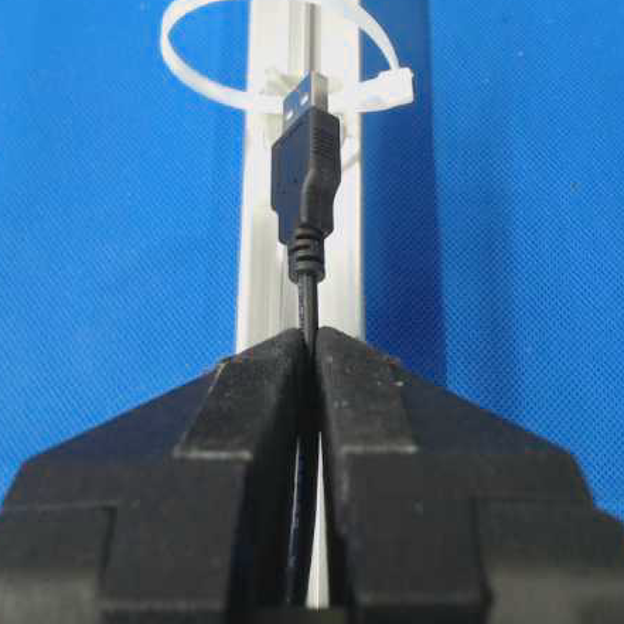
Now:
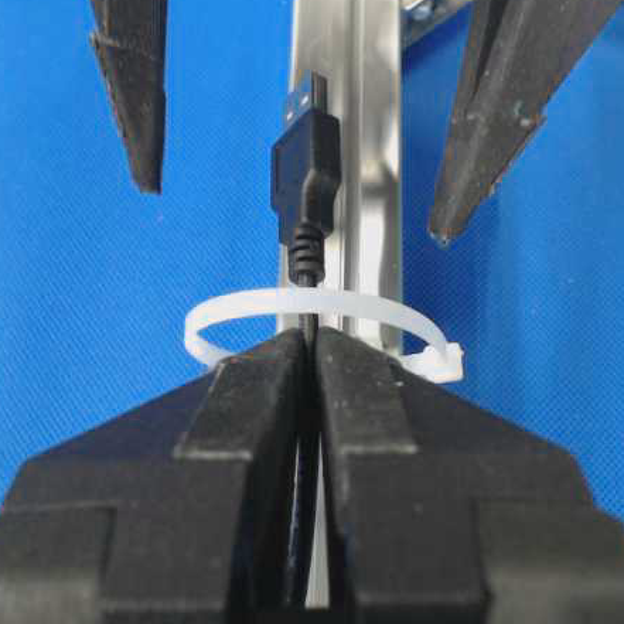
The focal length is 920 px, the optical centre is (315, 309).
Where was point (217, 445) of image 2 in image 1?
on the gripper
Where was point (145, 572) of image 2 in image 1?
on the gripper
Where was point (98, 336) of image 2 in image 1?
[92, 109]
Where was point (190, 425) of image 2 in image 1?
on the gripper
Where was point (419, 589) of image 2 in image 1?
on the gripper
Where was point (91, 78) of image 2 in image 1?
out of view
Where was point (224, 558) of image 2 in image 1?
on the gripper
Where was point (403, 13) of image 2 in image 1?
out of view
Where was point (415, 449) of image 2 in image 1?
on the gripper
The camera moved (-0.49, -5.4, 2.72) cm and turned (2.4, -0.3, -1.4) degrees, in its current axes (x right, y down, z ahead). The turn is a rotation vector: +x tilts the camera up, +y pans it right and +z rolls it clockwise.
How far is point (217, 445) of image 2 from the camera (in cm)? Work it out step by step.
In image 1: it moves with the camera, so can't triangulate
Depth by eye ~ 9.7 cm
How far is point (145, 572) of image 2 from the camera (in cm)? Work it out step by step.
In image 1: it moves with the camera, so can't triangulate
Depth by eye ~ 7.8 cm
